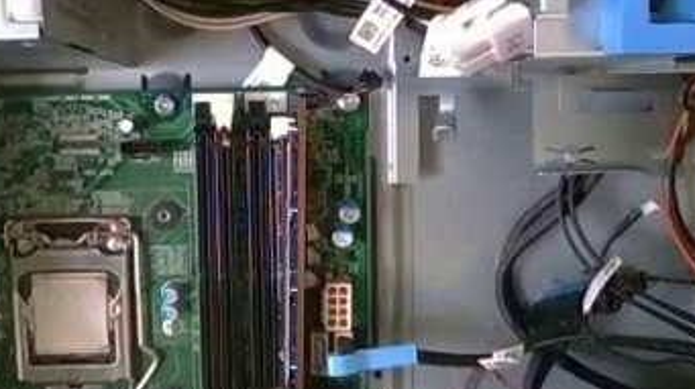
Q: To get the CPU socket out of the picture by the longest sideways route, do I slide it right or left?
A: Right
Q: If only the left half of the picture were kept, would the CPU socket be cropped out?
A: No
